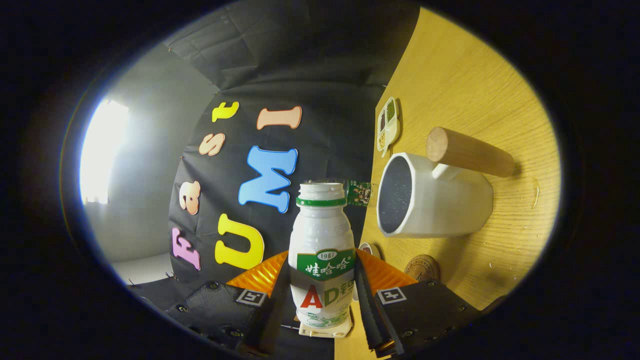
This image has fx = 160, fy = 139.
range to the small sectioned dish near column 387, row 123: 44 cm
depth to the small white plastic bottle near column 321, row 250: 10 cm
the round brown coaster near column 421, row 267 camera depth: 16 cm
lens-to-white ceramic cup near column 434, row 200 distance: 9 cm
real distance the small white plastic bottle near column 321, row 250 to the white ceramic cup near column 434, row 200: 8 cm
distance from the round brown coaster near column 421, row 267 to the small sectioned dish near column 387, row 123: 45 cm
